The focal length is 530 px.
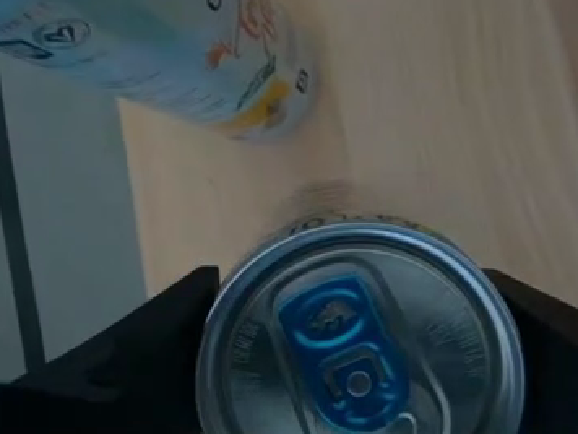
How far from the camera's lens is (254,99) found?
18.4 cm

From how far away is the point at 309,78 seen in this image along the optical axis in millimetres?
214

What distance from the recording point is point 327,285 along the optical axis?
83mm

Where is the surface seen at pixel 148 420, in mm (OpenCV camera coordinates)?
(-17, 25, 67)

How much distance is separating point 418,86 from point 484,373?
152 millimetres

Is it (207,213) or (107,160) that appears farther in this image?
(107,160)

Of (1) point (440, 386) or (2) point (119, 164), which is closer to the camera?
(1) point (440, 386)

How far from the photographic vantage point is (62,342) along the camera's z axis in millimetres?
1479

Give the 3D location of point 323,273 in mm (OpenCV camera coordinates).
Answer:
(6, 9, 83)

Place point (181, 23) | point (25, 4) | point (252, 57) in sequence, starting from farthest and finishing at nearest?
point (252, 57) → point (181, 23) → point (25, 4)

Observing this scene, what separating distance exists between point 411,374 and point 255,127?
0.456 feet

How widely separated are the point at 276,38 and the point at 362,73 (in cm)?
5.4

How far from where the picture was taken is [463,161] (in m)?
0.204

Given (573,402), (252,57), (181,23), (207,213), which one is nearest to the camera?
(573,402)

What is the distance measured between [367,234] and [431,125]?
141 millimetres

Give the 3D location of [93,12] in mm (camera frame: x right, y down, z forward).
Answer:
(-40, -42, 109)

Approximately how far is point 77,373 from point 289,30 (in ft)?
0.522

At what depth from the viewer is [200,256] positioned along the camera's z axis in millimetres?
241

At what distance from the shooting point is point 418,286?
0.270ft

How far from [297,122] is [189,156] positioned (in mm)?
55

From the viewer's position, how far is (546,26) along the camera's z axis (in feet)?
0.641

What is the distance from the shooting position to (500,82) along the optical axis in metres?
0.200

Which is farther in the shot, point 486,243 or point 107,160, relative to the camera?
point 107,160
